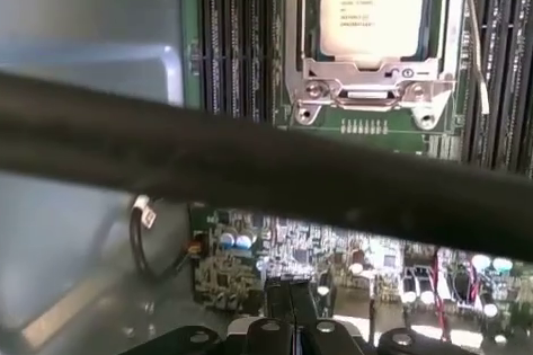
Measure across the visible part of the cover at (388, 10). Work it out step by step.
Actual size ≈ 8.1 cm
Endpoints: (286, 15), (476, 7)
Size in the image = √((476 − 286)² + (15 − 7)²) = 190 px
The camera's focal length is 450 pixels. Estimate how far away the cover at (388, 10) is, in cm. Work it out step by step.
Distance from the camera = focal length × actual size / size in the image = 450 × 8.1 / 190 = 19.2 cm
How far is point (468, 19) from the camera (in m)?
0.19
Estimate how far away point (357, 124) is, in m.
0.21
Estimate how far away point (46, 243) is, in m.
0.14
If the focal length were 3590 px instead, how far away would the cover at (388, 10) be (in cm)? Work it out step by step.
Distance from the camera = focal length × actual size / size in the image = 3590 × 8.1 / 190 = 153.0 cm
